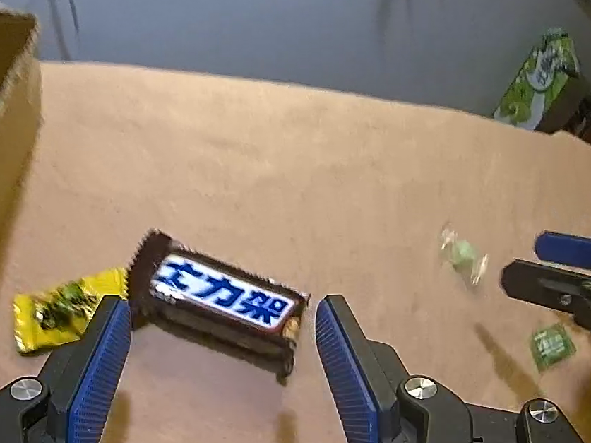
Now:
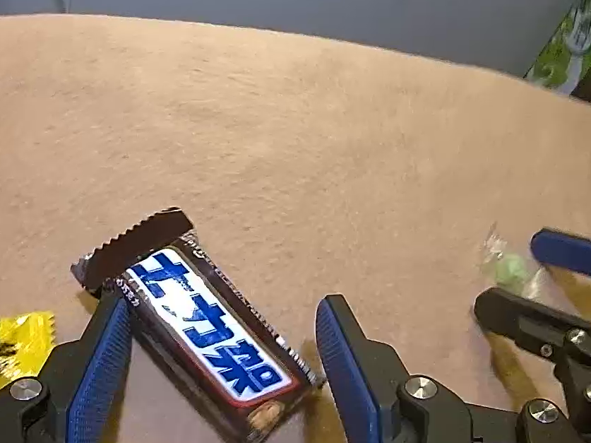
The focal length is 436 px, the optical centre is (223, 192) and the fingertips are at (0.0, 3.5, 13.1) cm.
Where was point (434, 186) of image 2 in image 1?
[400, 196]
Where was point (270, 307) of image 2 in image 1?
[281, 274]
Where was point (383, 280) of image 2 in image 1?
[362, 258]
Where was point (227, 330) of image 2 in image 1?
[240, 290]
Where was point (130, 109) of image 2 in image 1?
[169, 139]
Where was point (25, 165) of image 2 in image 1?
[94, 176]
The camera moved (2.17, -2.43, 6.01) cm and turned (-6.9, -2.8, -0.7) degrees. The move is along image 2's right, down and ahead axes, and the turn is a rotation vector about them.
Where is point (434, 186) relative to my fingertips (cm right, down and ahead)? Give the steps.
In image 1: (400, 196)
Lens distortion: noticeable, but triangulation still works here
Without the rotation = (400, 196) rotated by (6.9, 2.8, 0.7) degrees = (427, 145)
Parallax in y = 145 - 186 = -41 px
Pixels from centre = 145 - 192 = -47 px
Depth = (focal length * move down - pixels from centre * move ahead) / parallax = (436 * (-2.43) - (-47) * 6.01) / (-41) = (-1059.48 - (-282.47)) / (-41) = -777.01 / (-41) = 19.0 cm
Right of the camera ≈ 10.0 cm
Down from the camera ≈ -0.3 cm
Offset = (right, down, depth) - fingertips = (10.0, -0.3, 19.0) - (0.0, 3.5, 13.1) = (10.0, -3.8, 5.9) cm
Would closing now pinch that exact spot? no
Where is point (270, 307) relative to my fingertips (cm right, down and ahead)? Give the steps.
In image 1: (281, 274)
Lens distortion: small
Without the rotation = (281, 274) rotated by (6.9, 2.8, 0.7) degrees = (301, 222)
Parallax in y = 222 - 307 = -85 px
Pixels from centre = 222 - 192 = 30 px
Depth = (focal length * move down - pixels from centre * move ahead) / parallax = (436 * (-2.43) - 30 * 6.01) / (-85) = (-1059.48 - 180.3) / (-85) = -1239.78 / (-85) = 14.6 cm
Right of the camera ≈ 1.6 cm
Down from the camera ≈ 4.0 cm
Offset = (right, down, depth) - fingertips = (1.6, 4.0, 14.6) - (0.0, 3.5, 13.1) = (1.6, 0.5, 1.5) cm
Would closing now pinch that exact spot? maybe
